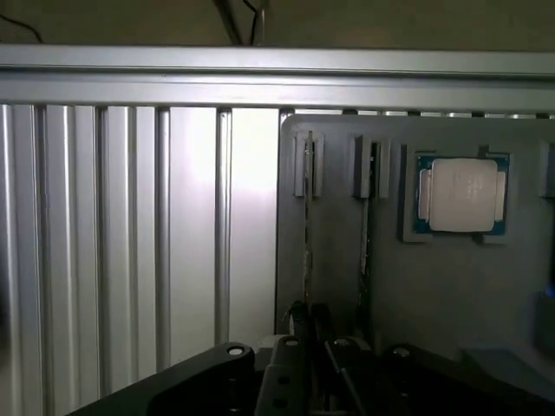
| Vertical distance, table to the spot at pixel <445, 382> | 13.2 centimeters |
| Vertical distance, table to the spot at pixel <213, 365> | 12.9 centimeters |
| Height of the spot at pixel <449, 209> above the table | 2.2 centimeters |
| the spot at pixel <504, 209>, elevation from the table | 1.9 centimeters |
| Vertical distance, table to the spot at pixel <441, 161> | 2.1 centimeters |
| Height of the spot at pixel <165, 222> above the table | 0.0 centimeters |
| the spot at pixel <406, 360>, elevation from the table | 12.4 centimeters |
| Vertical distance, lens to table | 21.8 centimeters |
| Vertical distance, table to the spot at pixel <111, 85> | 0.0 centimeters |
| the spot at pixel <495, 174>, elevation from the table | 2.2 centimeters |
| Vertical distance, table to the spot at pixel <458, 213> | 2.2 centimeters |
